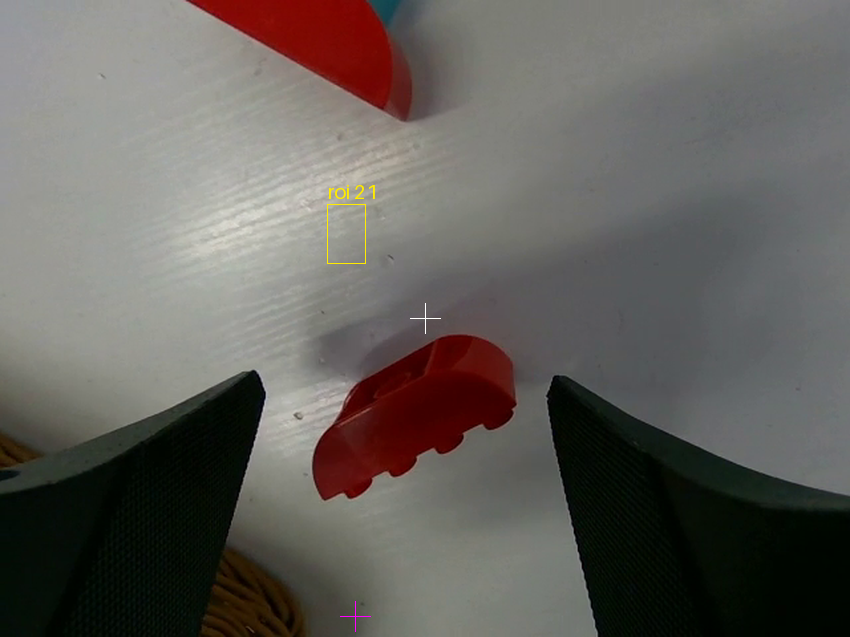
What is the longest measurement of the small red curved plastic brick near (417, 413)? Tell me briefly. Somewhere around 64 millimeters.
